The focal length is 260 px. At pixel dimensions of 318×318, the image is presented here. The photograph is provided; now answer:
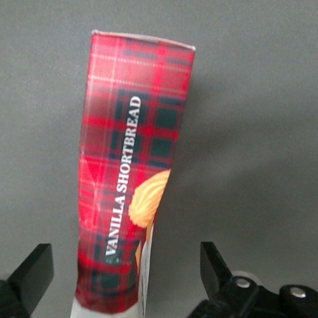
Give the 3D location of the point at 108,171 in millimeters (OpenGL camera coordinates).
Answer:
(-21, -5, -104)

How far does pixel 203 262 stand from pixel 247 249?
106 mm

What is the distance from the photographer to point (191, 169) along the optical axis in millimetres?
212

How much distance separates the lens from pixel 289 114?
0.204 meters

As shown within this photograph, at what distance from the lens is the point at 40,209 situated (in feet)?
0.709

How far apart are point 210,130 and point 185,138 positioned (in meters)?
0.021

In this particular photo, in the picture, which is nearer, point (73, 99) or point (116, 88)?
point (116, 88)

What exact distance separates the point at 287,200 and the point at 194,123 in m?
0.103

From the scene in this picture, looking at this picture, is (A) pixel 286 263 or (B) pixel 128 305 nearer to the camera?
(B) pixel 128 305

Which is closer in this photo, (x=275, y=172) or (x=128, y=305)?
(x=128, y=305)

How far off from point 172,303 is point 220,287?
15.4 centimetres

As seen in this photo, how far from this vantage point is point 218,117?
7.99 inches

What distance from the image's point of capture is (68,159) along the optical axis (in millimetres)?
207

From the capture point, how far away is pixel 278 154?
210mm

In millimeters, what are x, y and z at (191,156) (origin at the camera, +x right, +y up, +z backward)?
(26, 2, -209)

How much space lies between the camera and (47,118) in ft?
0.653

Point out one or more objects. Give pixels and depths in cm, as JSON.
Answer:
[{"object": "box", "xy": [128, 165], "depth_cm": 10.4}]

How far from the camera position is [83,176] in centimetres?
10.5
